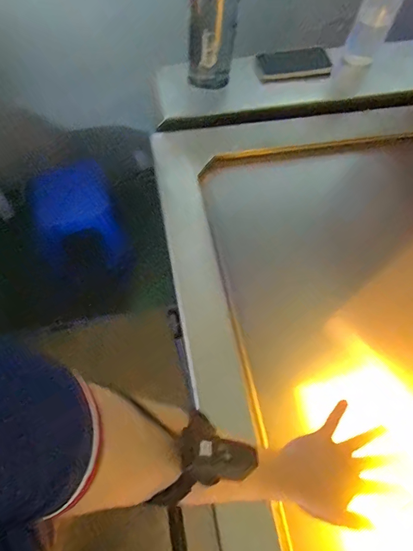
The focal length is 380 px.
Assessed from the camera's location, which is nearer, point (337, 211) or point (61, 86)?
point (337, 211)

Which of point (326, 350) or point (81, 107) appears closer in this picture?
point (326, 350)

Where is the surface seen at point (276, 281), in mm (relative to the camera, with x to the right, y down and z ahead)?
(208, 15, 1138)

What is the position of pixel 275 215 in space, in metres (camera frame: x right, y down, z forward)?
(0.195, -0.171, 1.074)

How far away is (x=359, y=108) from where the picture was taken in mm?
833

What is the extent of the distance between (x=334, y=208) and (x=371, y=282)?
0.226m

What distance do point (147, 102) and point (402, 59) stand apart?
778mm

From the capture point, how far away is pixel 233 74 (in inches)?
30.93

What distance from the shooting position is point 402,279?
1030 millimetres

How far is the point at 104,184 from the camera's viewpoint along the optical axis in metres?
1.249

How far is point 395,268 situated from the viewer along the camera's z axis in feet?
3.384

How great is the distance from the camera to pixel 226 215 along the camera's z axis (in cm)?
106.6

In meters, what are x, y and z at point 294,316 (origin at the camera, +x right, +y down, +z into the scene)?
(0.259, 0.118, 1.140)

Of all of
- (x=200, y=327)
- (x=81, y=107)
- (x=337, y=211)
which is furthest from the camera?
(x=81, y=107)

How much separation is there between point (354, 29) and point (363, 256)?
545mm

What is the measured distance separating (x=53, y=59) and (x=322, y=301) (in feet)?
3.310

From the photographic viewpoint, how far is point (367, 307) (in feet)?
3.521

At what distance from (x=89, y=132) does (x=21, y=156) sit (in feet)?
1.018

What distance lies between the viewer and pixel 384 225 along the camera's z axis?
39.99 inches

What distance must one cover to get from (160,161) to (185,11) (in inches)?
11.65

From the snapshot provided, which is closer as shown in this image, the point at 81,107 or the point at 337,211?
the point at 337,211

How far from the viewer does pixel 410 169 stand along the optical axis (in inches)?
36.99

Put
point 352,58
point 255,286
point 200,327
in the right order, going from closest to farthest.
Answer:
point 200,327, point 352,58, point 255,286
